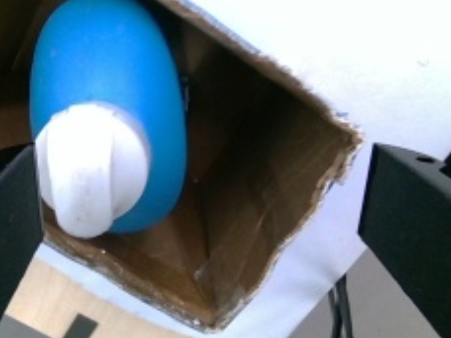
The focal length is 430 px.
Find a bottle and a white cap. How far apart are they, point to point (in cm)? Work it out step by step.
Bottle: at (107, 105), depth ≈ 12.0 cm
White cap: at (91, 147), depth ≈ 10.9 cm
Difference across the image ≈ 1.2 cm
Depth difference = 12.0 - 10.9 = 1.1 cm
Distance = sqrt(difference across the image^2 + depth difference^2) = sqrt(1.2^2 + 1.1^2) = 1.6 cm
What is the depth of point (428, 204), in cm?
8.2
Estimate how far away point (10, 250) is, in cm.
8.6
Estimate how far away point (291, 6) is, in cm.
28.4
